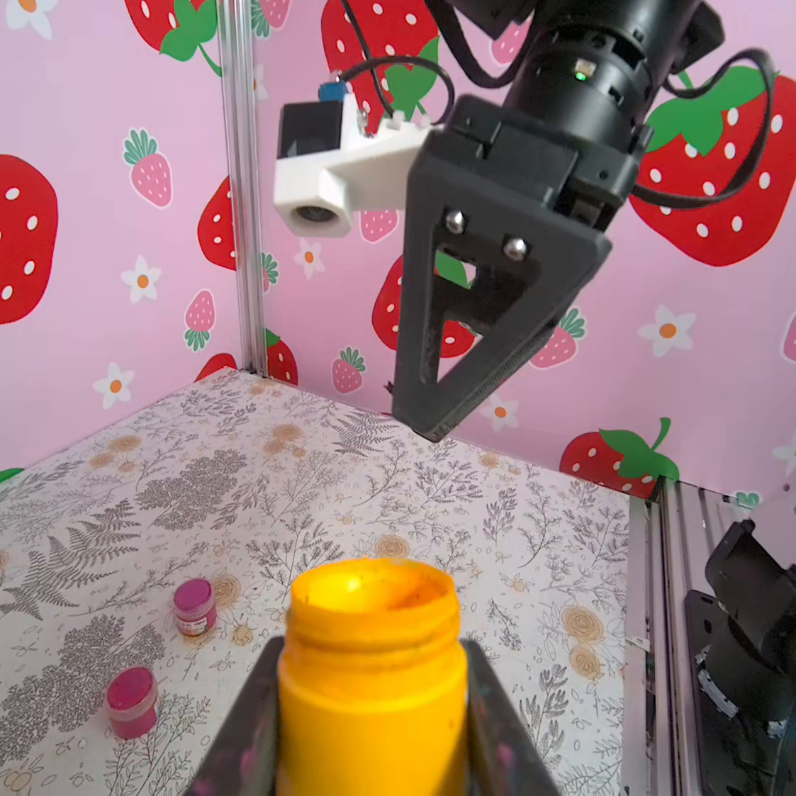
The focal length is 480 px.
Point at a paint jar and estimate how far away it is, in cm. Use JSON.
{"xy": [373, 673], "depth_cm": 6.5}
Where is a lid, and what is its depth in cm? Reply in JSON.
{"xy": [132, 694], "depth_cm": 34.0}
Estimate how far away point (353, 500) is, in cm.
57.8
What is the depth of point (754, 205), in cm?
50.1
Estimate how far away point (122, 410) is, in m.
0.703
